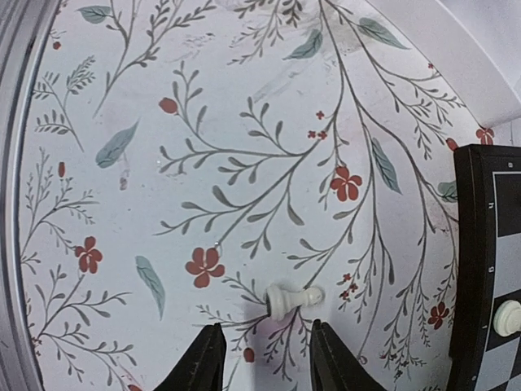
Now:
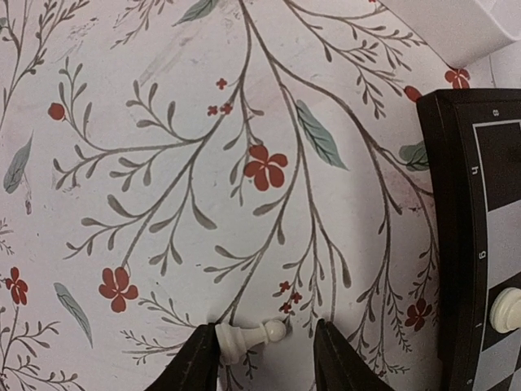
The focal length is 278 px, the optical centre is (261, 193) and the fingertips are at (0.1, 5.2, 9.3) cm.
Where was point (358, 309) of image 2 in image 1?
[396, 303]
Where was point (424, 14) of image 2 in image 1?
[466, 82]
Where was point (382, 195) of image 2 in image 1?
[423, 216]
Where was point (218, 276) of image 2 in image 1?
[298, 263]
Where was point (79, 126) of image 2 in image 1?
[192, 123]
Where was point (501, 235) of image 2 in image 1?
[505, 257]
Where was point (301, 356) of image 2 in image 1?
[347, 338]
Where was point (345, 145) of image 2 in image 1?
[402, 176]
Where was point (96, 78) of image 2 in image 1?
[212, 86]
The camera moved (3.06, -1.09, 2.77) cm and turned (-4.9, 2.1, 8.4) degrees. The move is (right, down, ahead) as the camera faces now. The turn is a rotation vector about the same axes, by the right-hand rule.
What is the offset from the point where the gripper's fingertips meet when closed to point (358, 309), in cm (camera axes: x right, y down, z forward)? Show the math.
In image 1: (396, 303)
Lens distortion: noticeable, but triangulation still works here
Without the rotation = (396, 303) rotated by (4.9, -2.1, -8.4) degrees = (393, 256)
Disparity in y = 256 - 309 = -53 px
Pixels from centre = 256 - 193 = 63 px
Depth = (focal length * move down - pixels from centre * move ahead) / disparity = (278 * (-1.09) - 63 * 2.77) / (-53) = (-303.02 - 174.51) / (-53) = -477.53 / (-53) = 9.0 cm
Right of the camera ~ 3.5 cm
Down from the camera ~ 4.2 cm
Offset = (right, down, depth) - fingertips = (3.5, 4.2, 9.0) - (0.1, 5.2, 9.3) = (3.4, -1.0, -0.3) cm
Would the fingertips close on that exact spot? maybe
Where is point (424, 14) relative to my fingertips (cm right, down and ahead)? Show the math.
In image 1: (466, 82)
Lens distortion: too large to triangulate
Estimated depth ~ 8.1 cm
Right of the camera ~ 6.5 cm
Down from the camera ~ -7.1 cm
Offset = (right, down, depth) - fingertips = (6.5, -7.1, 8.1) - (0.1, 5.2, 9.3) = (6.4, -12.3, -1.2) cm
Would the fingertips close on that exact spot? no
